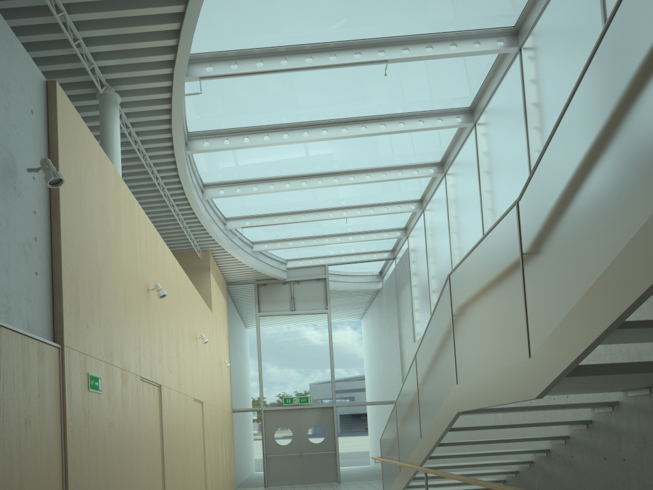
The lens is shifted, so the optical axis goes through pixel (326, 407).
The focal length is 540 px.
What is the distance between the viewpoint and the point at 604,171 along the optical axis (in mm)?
2455

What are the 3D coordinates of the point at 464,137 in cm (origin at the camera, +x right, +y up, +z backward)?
(227, 443, -890)

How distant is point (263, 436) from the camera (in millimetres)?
14716

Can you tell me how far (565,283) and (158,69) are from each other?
17.3 ft

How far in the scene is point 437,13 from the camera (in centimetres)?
626

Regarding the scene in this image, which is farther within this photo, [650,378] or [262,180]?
[262,180]

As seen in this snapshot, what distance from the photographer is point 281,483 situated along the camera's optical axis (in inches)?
581

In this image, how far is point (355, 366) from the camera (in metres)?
15.0

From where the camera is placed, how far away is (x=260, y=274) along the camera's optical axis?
14545mm

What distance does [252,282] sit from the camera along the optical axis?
49.1 ft

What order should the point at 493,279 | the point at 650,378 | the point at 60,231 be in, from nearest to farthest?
the point at 650,378 < the point at 493,279 < the point at 60,231

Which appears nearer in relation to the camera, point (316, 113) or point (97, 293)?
point (97, 293)

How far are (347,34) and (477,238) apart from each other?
3.54 metres

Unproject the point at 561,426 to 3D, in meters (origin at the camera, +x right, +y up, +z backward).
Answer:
(2.66, -0.22, -6.14)

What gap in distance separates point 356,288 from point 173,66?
9.60 meters

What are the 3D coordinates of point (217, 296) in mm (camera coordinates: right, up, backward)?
(-2583, 2603, -12797)

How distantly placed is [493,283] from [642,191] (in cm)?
166

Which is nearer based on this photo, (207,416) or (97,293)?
(97,293)

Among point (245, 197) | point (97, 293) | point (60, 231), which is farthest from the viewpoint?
point (245, 197)

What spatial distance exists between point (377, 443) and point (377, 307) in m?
3.77

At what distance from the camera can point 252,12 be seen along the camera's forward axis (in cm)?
587

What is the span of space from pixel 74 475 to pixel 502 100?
7.14 meters

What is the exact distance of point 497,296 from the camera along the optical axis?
3801 mm
